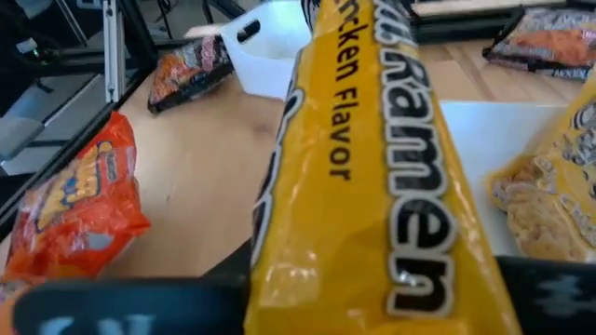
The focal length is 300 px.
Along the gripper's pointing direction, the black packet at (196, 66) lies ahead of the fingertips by 325 mm.
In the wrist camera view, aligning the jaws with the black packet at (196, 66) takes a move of 146 mm to the left and 39 mm up.
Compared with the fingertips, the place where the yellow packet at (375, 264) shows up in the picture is lower.
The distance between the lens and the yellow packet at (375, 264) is 51 mm.
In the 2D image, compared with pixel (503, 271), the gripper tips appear higher.
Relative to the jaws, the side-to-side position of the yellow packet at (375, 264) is 3 mm to the right.
